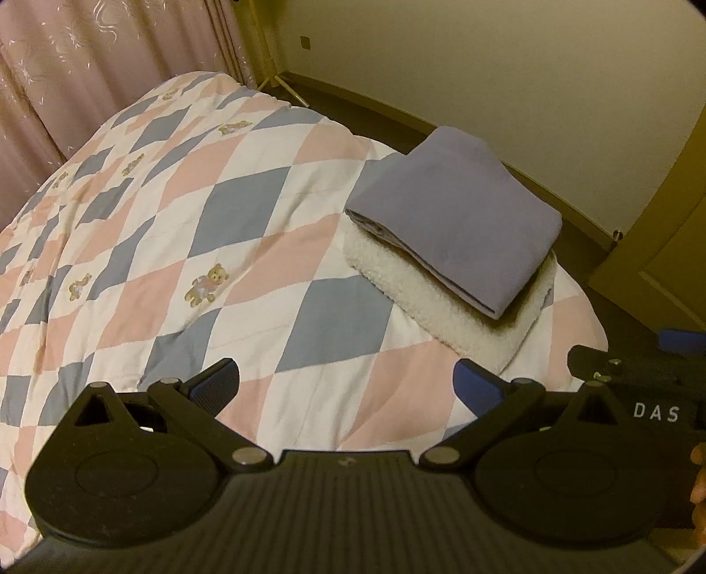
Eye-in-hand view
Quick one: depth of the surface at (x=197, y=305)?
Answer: 49.6 centimetres
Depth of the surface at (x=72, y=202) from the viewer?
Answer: 67.0 centimetres
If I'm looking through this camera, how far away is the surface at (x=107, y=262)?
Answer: 56.1 centimetres
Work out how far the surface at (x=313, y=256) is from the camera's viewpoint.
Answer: 51.0 centimetres
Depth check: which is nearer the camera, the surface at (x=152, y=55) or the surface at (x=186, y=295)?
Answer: the surface at (x=186, y=295)
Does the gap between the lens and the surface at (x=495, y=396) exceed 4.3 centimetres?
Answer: yep
